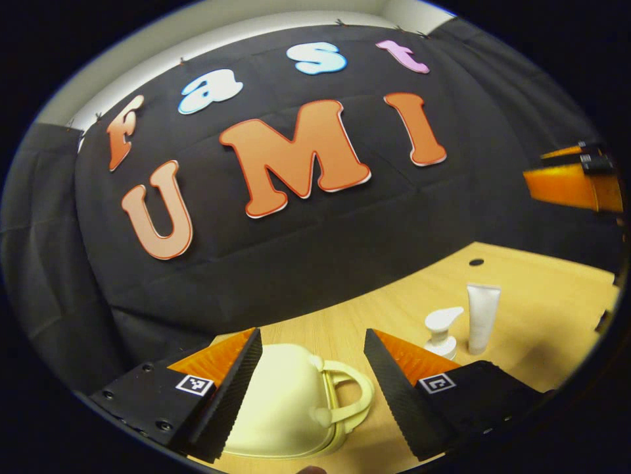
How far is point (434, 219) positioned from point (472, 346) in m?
0.500

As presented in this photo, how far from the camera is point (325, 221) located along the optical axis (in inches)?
23.59

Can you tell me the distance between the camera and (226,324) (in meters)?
0.647

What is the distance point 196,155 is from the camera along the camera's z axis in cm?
51.1

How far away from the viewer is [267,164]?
1.726 feet

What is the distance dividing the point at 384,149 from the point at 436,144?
20.2 centimetres

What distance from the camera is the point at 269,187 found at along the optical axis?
1.780ft

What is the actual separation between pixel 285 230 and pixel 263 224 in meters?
0.067

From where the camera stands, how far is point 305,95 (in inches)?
19.84

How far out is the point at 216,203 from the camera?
55.1 cm

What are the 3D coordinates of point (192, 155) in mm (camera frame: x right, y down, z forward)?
(-367, -281, 508)

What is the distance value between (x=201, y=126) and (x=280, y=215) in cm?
41.4

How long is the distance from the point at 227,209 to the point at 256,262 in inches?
7.71

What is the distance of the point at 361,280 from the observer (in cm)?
65.7

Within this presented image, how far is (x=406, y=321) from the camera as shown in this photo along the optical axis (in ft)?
1.566

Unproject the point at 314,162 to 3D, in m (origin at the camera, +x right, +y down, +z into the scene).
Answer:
(-0.002, -0.230, 0.544)

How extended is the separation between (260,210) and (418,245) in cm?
51.9

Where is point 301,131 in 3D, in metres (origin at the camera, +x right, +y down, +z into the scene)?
(-0.038, -0.334, 0.519)
